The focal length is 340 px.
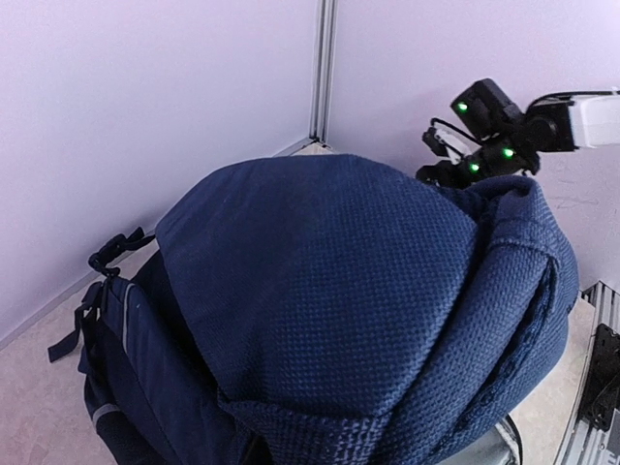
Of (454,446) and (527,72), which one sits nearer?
(454,446)

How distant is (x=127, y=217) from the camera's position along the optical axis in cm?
52.1

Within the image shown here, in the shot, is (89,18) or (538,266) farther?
(89,18)

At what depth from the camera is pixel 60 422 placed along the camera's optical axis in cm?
31.5

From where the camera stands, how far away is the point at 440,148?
0.48m

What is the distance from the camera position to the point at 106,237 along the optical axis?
1.649 feet

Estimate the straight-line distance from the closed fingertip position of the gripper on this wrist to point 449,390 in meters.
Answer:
0.05

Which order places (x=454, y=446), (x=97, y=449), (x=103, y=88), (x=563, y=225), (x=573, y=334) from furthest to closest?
1. (x=563, y=225)
2. (x=573, y=334)
3. (x=103, y=88)
4. (x=97, y=449)
5. (x=454, y=446)

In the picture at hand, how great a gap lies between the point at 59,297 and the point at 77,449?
260 millimetres

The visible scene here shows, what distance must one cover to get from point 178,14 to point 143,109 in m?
0.15

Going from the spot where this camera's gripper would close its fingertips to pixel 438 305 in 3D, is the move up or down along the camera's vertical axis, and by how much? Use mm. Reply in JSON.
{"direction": "up", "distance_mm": 37}

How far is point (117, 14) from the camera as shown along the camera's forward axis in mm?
334

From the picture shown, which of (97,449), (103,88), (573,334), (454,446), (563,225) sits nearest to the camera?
(454,446)

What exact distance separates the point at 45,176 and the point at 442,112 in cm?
68.2

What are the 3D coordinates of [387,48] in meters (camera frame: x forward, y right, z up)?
(0.600, 0.150, 0.364)

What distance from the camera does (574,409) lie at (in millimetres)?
353

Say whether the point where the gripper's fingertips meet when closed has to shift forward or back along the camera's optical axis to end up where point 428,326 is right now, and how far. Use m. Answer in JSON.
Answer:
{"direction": "back", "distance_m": 0.034}

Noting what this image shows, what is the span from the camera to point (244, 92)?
591 millimetres

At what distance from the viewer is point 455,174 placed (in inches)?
17.41

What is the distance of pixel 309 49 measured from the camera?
0.65m

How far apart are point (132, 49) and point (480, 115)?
47.0 centimetres

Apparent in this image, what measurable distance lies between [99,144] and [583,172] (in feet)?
2.58

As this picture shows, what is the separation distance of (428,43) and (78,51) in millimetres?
567

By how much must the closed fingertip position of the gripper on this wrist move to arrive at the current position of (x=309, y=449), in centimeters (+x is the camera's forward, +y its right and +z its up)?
(-3.9, -0.2, 1.0)

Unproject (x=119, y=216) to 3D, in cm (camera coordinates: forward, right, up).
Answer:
(50.8, -31.7, 2.8)

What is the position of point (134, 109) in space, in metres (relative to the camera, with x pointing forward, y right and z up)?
(0.436, -0.260, 0.181)

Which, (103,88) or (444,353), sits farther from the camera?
(103,88)
